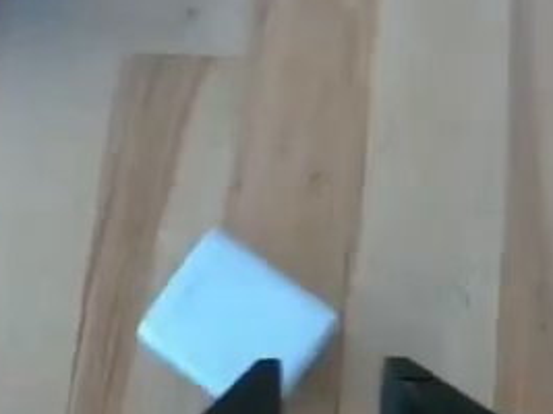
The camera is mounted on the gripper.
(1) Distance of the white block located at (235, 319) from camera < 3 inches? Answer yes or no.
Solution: no
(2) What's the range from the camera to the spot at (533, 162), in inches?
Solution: 8
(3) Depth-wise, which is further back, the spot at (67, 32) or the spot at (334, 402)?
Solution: spot at (67, 32)
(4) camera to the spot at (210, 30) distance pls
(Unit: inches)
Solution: 9
